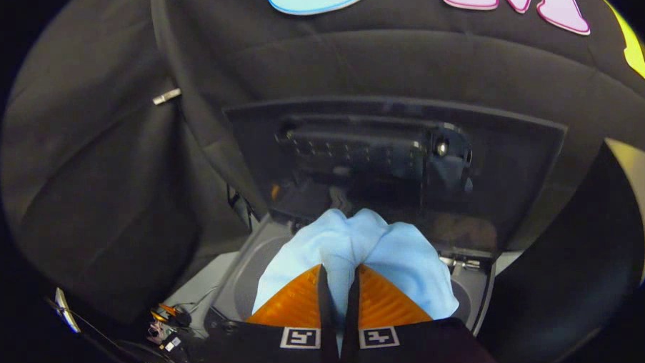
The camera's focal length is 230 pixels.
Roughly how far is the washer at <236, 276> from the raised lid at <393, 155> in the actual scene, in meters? 0.287 meters
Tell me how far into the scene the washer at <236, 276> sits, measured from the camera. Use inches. 11.8 inches
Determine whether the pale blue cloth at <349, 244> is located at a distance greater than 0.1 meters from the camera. yep
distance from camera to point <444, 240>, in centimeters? 24.5 centimeters
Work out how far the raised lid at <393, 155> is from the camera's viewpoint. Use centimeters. 18.0 centimeters
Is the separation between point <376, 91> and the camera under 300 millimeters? nope
